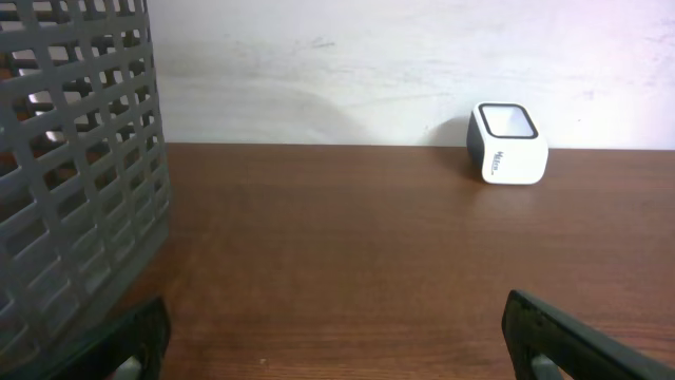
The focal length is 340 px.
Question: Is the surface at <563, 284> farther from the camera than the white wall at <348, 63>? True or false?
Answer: False.

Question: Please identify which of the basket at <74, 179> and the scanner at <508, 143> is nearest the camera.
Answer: basket

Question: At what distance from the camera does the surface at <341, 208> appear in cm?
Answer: 45.1

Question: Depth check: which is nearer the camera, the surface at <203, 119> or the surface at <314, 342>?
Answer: surface at <314, 342>

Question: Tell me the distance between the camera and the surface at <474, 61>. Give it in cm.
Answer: 56.4

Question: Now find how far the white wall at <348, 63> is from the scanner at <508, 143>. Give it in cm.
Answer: 28.3

